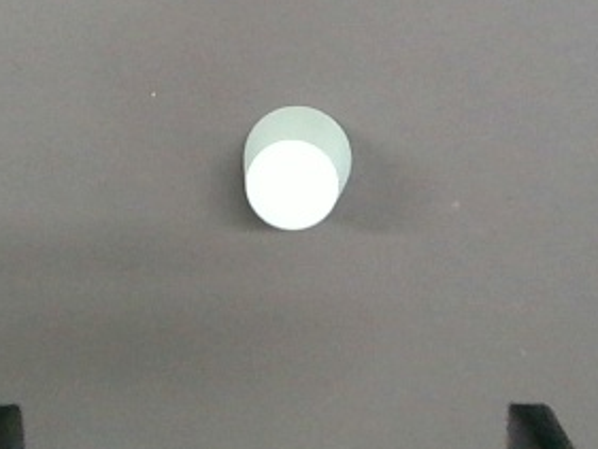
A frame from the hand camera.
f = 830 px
Of the point at 47,77 and the point at 5,441, the one farther from the camera is the point at 47,77.
The real-world distance between the point at 411,371 and the point at 167,284 is approximately 0.193 m.
The z-distance from the camera to the point at 167,284 is 0.613 m.
From the viewpoint of this photo, the point at 562,11 is 0.551 m away.
From the lens, the point at 411,371 is about 0.626 m away.
